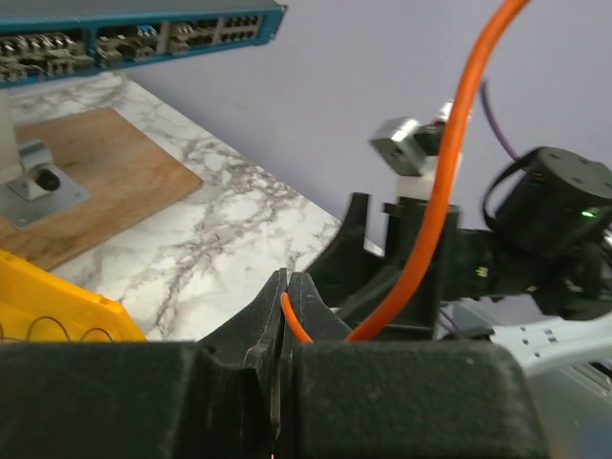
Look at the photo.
[request] In this picture, how far from the camera is pixel (9, 294)? Answer in millimetres.
[reply] The depth is 356 millimeters.
[request] Please report the distance between the lens and pixel (551, 90). Answer in millimetres.
[reply] Pixel (551, 90) sits about 545 millimeters away.
[request] Pixel (395, 224): how much farther than pixel (44, 404)? Answer in millimetres.
[reply] Pixel (395, 224) sits 278 millimeters further back.
[request] Need depth of pixel (278, 79) from the camera. Answer in millimetres.
[reply] That's 685 millimeters.
[request] How far off is pixel (13, 200) from whoever took this picture? Answer in millimetres.
[reply] It's about 447 millimeters away.
